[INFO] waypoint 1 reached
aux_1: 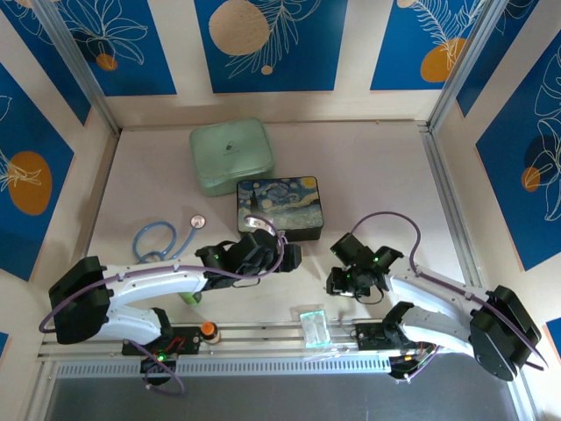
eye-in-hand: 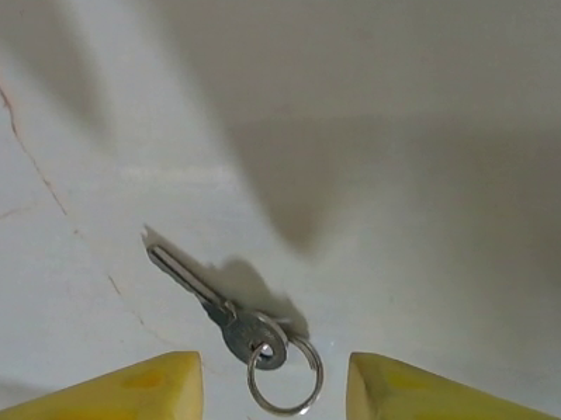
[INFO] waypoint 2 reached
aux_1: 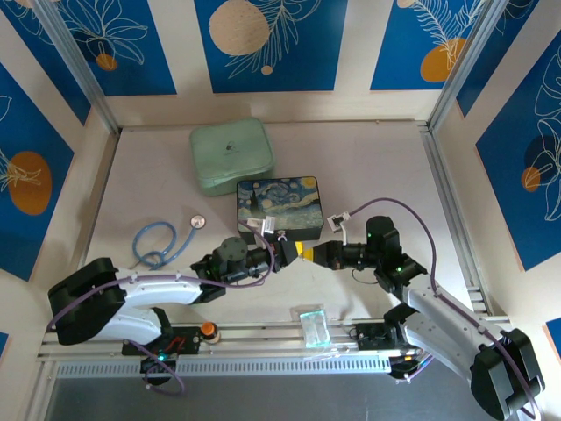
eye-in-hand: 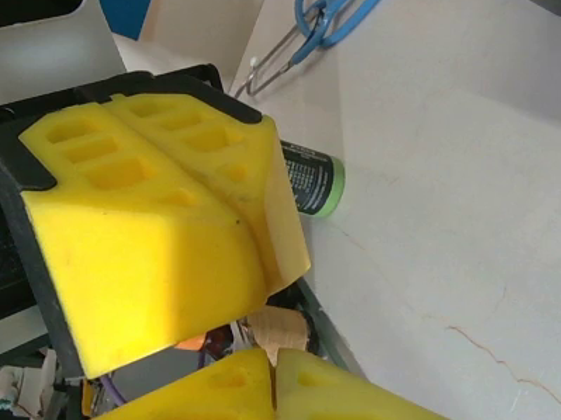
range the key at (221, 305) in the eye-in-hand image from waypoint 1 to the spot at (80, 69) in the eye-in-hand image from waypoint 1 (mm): 51
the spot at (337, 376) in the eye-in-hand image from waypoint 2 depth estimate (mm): 83
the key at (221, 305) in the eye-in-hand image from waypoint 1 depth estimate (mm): 109
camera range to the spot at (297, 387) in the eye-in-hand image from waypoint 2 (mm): 79
